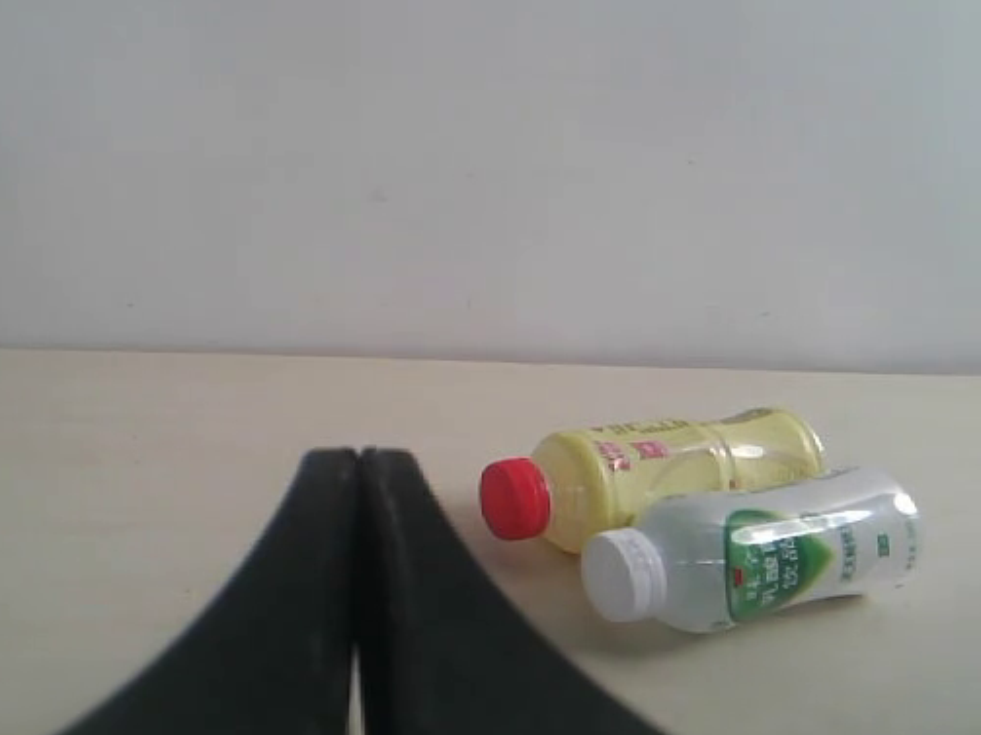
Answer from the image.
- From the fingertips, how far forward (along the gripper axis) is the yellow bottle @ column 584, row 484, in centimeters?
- About 31.8 centimeters, forward only.
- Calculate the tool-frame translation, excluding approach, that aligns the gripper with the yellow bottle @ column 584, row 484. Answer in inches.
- It's 4.5 inches right and 8.0 inches down.
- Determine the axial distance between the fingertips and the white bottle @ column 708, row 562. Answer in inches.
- 10.3 inches more.
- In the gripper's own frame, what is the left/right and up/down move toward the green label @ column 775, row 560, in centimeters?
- Shift 19.1 centimeters right and 21.2 centimeters down.
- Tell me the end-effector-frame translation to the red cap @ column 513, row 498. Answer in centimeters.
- Shift 7.8 centimeters right, 21.2 centimeters down and 31.7 centimeters forward.
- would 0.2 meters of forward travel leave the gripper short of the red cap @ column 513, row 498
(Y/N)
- Y
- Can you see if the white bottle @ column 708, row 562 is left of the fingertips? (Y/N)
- N
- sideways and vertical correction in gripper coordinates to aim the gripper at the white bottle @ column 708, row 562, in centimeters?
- It's 15.7 centimeters right and 20.7 centimeters down.
